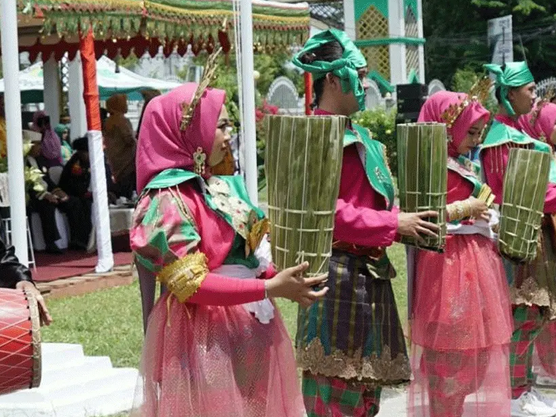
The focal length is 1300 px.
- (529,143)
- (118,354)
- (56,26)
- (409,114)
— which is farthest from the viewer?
(409,114)

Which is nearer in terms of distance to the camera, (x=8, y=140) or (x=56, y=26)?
(x=8, y=140)

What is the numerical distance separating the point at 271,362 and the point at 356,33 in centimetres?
2861

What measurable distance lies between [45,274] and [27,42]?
162 inches

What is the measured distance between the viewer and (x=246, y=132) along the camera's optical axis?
8858 mm

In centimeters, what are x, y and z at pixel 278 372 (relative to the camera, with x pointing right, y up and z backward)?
(0, -54, -433)

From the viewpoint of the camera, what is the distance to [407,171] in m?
5.31

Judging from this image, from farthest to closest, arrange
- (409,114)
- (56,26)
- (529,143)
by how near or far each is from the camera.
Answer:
(409,114), (56,26), (529,143)

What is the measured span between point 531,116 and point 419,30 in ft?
83.6

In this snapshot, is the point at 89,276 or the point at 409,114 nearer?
the point at 89,276

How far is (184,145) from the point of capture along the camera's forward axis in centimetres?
423

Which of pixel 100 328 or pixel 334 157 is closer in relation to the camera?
pixel 334 157

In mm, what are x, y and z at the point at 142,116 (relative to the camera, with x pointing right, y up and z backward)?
(-455, 309, -4375)

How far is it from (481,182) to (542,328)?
119 cm

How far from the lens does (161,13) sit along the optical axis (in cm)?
1243

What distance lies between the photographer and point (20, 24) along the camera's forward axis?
14122 mm

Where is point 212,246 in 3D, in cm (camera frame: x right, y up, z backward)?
(-21, -12, -422)

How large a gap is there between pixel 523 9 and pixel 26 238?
1751 inches

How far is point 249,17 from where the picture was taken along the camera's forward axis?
8512 millimetres

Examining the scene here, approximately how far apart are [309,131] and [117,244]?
10.8 metres

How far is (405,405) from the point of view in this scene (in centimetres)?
735

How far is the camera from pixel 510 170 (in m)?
6.23

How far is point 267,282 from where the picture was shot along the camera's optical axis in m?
4.12
